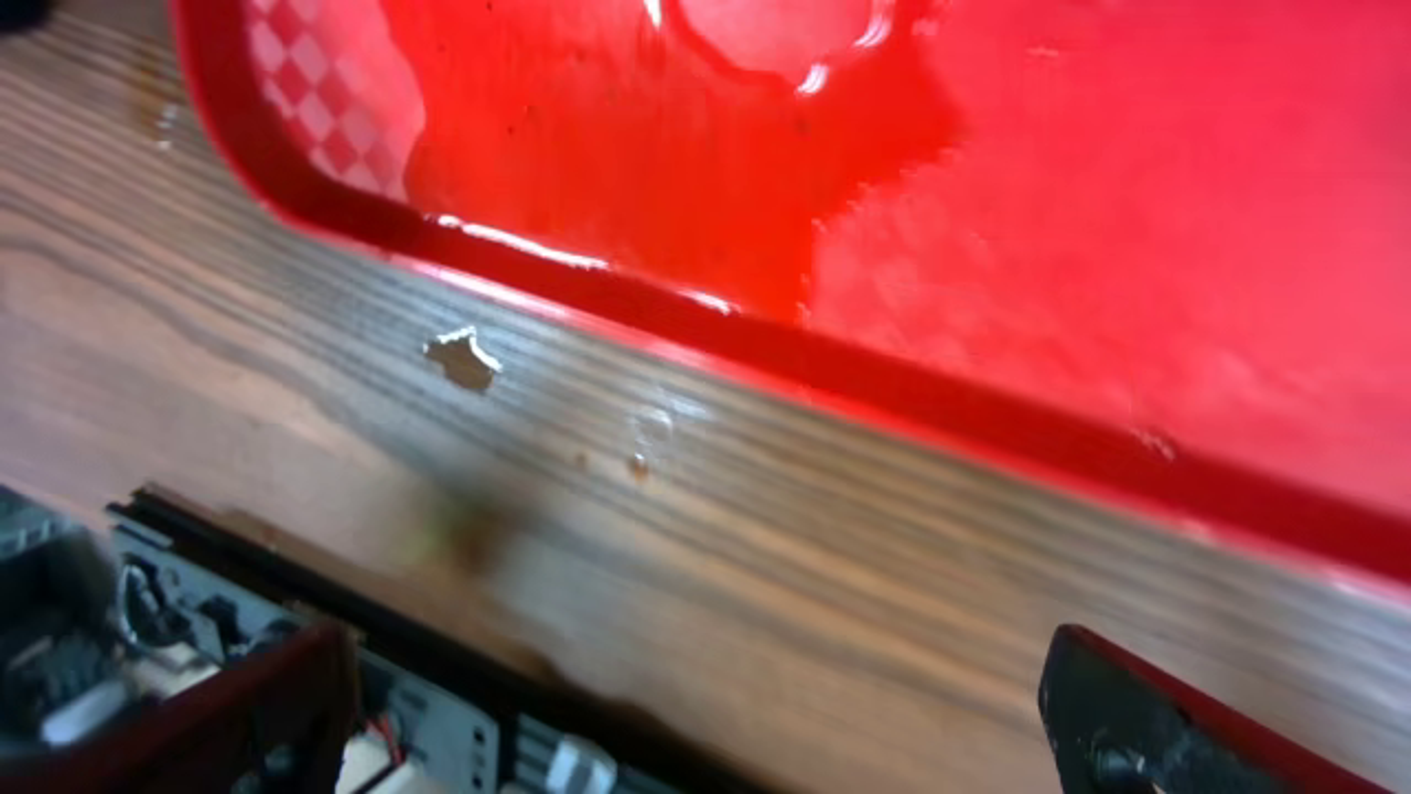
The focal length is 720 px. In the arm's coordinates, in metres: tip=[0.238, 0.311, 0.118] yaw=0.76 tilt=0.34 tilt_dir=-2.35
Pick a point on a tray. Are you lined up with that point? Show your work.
Tray: at (1006, 221)
Going straight down, the gripper lands at: (850, 337)
Offset right in the picture ≈ 0.035 m
Offset up in the picture ≈ 0.036 m
Picture right, in the arm's axes = (cos(yaw), sin(yaw)) = (cos(0.76), sin(0.76)) = (0.725, 0.689)
Picture up, in the arm's axes = (-sin(yaw), cos(yaw)) = (-0.689, 0.725)
Move = offset right * picture right + offset up * picture up = 0.035 * (0.725, 0.689) + 0.036 * (-0.689, 0.725) = (0.001, 0.050) m
Goal = tip + move = (0.238, 0.311) + (0.001, 0.050) = (0.239, 0.361) m
Length of the move = sqrt(0.001^2 + 0.050^2) = 0.050 m
Lined up (within 0.02 m)? 0.050 >= 0.02, so no
